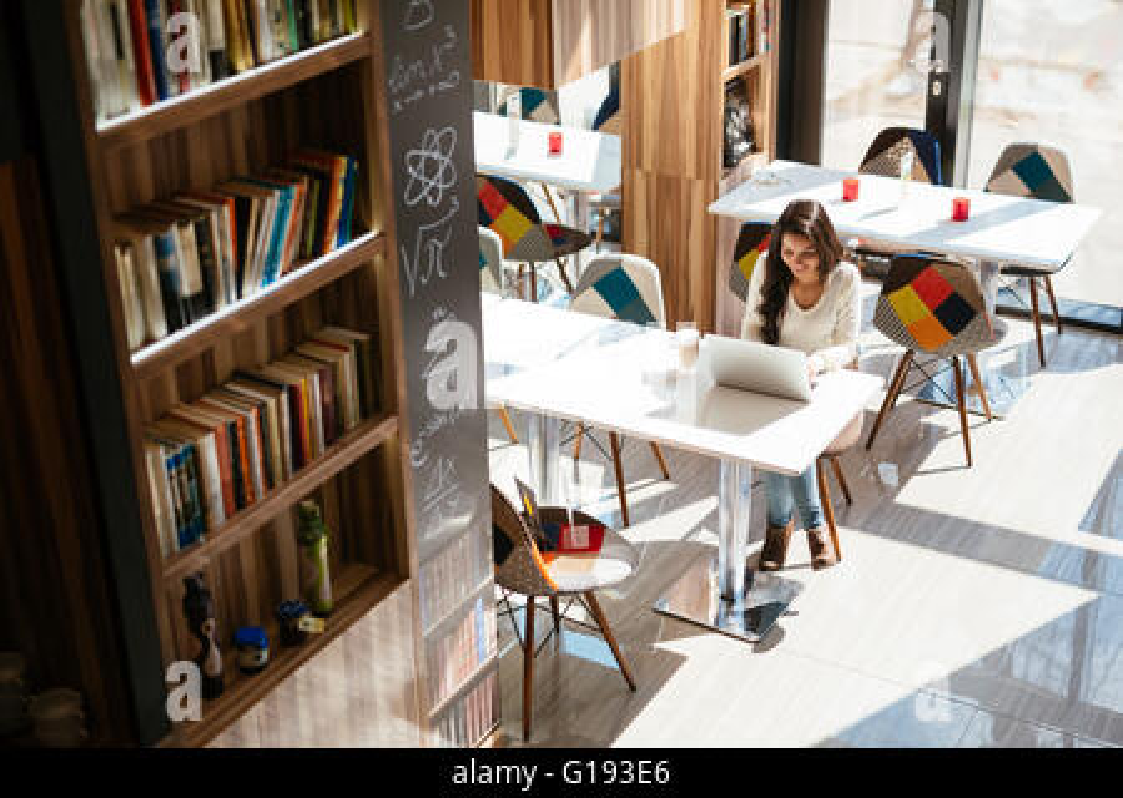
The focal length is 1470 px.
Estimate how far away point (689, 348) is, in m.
5.05
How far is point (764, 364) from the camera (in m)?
4.92
